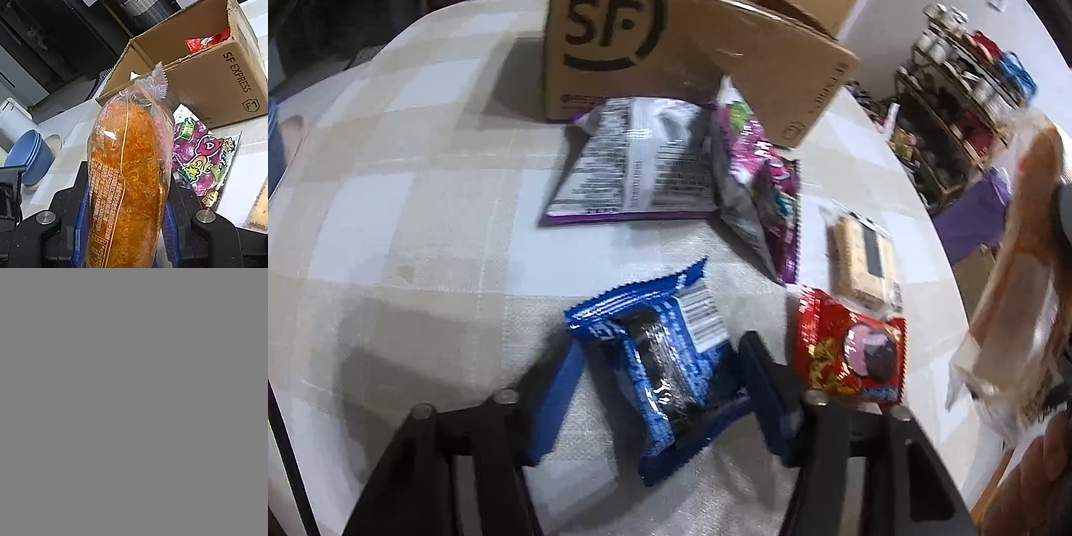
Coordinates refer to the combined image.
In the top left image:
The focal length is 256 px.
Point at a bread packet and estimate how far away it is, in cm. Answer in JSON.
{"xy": [127, 189], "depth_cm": 8.8}
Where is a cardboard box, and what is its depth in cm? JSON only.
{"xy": [216, 77], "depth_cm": 26.2}
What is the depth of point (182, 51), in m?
0.435
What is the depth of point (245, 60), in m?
0.235
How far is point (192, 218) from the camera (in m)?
0.075
